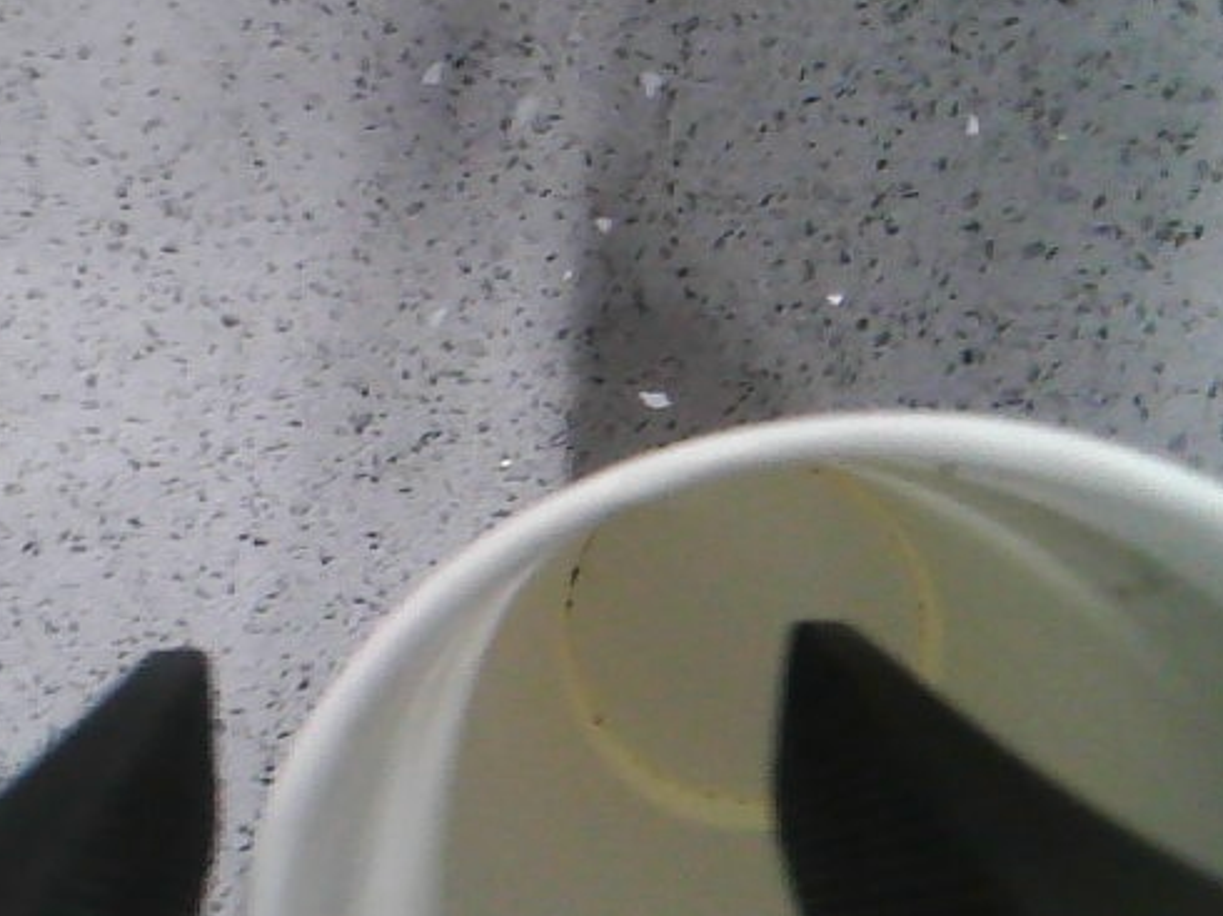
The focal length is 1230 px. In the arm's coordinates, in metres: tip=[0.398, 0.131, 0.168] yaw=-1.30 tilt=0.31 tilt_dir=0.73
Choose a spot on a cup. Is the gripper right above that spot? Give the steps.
Cup: pixel (515, 859)
Spot straight below the gripper: (539, 587)
Error right in the image: about -0.002 m
Error up in the image: about -0.033 m
Image right, in the arm's axes = (cos(yaw), sin(yaw)) = (cos(-1.30), sin(-1.30)) = (0.267, -0.964)
Image up, in the arm's axes = (-sin(yaw), cos(yaw)) = (0.964, 0.267)
Move = error right * image right + error up * image up = -0.002 * (0.267, -0.964) + (-0.033) * (0.964, 0.267) = (-0.032, -0.007) m
New position = tip + move = (0.398, 0.131) + (-0.032, -0.007) = (0.366, 0.124) m
Length of the move = sqrt((-0.032)^2 + (-0.007)^2) = 0.033 m
Lined up (within 0.02 m)? 0.033 >= 0.02, so no
